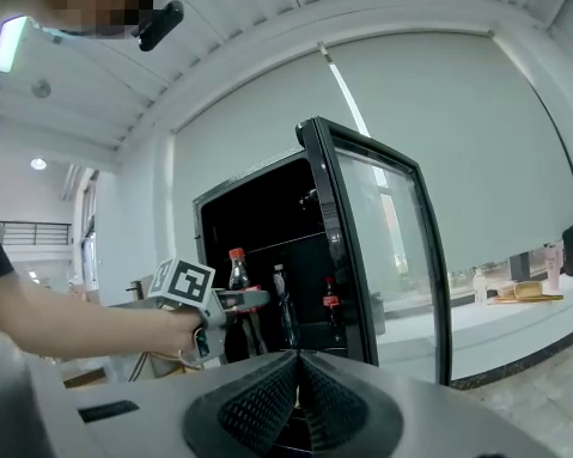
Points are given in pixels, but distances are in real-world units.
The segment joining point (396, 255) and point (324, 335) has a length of thirty-eight centimetres.
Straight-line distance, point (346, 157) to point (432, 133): one hundred five centimetres.
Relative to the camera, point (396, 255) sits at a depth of thirty-six centimetres.
